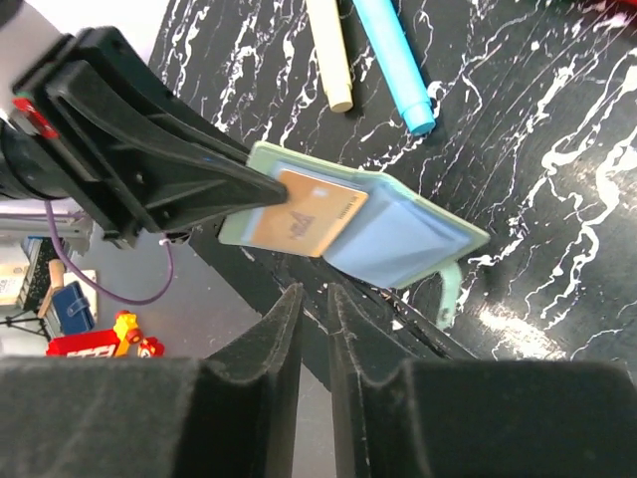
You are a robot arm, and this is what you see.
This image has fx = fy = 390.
The camera sees the card holder at (408, 244) at a depth of 25.1 cm.
Straight-line distance, the point at (530, 117) to the card holder at (408, 244): 18.5 cm.
Measured from the camera, the point at (432, 284) is 37.8 cm away.
Of the point at (589, 162) and the point at (297, 194), the more remote from the camera is the point at (589, 162).
